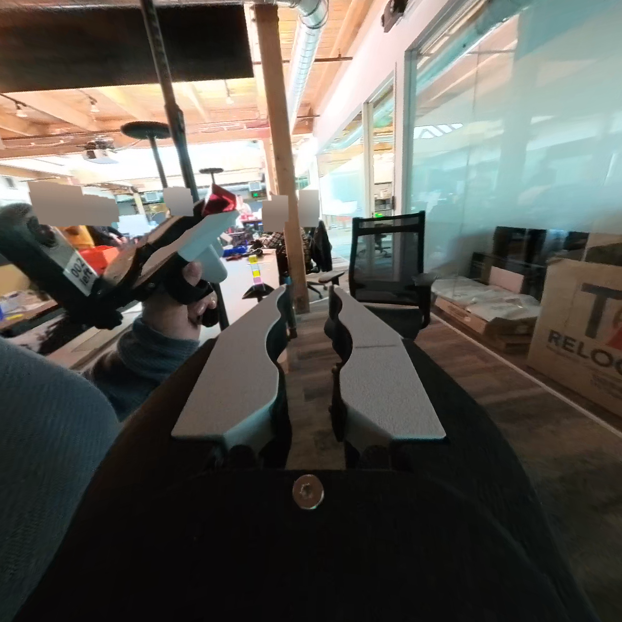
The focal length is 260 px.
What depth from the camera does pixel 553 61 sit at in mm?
1318

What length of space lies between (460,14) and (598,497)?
299.1 cm

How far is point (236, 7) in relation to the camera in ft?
7.395

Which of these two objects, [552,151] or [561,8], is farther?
[561,8]

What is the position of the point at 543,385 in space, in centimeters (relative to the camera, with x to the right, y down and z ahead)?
(146.0, 46.7, 163.9)

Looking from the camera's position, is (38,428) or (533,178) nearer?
(38,428)

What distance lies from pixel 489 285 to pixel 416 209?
3.754 feet

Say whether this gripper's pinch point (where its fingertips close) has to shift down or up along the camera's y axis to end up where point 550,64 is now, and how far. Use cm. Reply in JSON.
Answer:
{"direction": "up", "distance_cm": 124.5}

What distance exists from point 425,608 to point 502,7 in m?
3.526

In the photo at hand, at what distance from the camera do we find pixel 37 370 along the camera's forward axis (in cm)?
19.4

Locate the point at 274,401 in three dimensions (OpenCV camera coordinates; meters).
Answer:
(-0.010, 0.025, 0.072)

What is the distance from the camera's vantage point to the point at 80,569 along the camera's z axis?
0.044 m

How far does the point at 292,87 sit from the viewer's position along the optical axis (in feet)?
11.093

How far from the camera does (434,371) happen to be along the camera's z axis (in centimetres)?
8.2

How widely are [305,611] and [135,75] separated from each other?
3.521m

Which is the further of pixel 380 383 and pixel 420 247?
pixel 420 247

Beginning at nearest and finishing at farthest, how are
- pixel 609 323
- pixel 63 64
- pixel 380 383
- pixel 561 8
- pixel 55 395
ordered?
pixel 380 383, pixel 55 395, pixel 609 323, pixel 561 8, pixel 63 64

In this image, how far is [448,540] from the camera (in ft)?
0.144

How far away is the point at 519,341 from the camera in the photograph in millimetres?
1996

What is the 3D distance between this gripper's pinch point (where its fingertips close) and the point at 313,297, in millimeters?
3469

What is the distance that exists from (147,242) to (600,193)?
1856 millimetres

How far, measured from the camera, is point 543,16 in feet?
6.354

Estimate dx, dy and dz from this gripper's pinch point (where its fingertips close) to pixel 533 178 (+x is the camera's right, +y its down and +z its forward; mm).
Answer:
(1286, -754, 1356)

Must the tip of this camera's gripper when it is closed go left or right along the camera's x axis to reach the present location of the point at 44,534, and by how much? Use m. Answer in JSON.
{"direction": "left", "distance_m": 0.160}

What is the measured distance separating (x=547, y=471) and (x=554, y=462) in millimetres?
76

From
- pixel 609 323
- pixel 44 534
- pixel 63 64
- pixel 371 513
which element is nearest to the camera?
pixel 371 513

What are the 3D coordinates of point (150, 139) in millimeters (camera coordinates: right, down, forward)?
(-1345, -1435, 2183)
